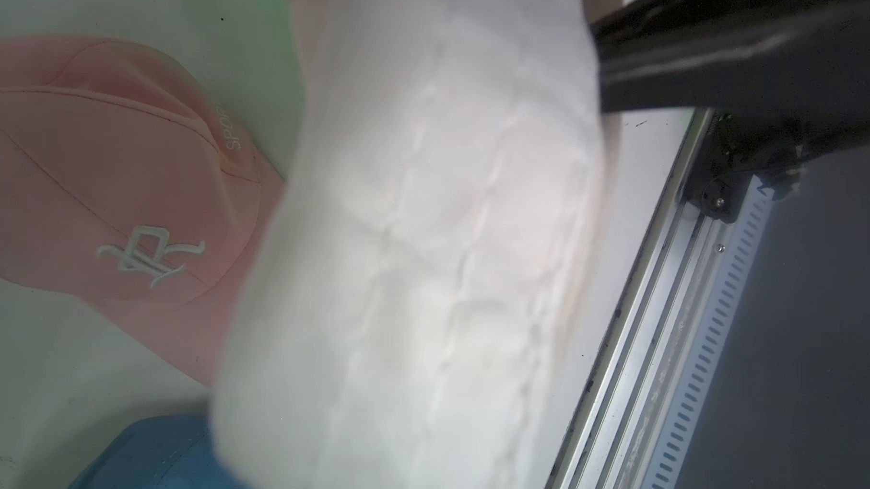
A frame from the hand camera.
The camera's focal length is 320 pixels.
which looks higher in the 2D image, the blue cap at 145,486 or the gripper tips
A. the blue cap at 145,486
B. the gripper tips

B

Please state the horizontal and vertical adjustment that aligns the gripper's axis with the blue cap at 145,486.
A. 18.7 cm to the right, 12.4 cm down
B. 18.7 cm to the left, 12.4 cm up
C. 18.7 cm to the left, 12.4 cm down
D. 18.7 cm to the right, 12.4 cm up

C

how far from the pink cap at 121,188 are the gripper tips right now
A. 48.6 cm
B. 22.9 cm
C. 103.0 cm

B

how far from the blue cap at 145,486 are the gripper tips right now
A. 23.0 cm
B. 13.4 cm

A

